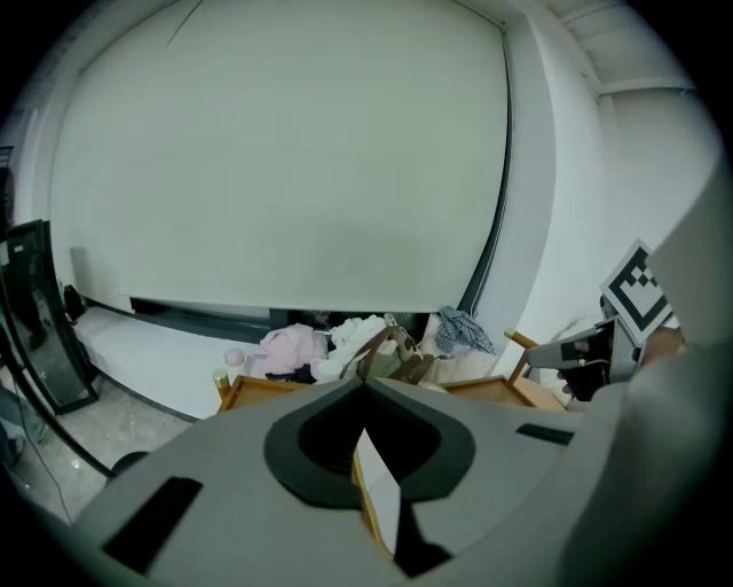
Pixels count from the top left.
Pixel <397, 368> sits 531 millimeters from the camera.
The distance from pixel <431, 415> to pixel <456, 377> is 736 millimeters.
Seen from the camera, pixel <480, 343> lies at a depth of 572 millimeters.
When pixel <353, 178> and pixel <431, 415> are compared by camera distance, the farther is pixel <353, 178>.
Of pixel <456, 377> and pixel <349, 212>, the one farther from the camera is pixel <456, 377>.
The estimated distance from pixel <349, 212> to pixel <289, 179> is 222 millimeters.
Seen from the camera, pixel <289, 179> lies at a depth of 454 millimeters.
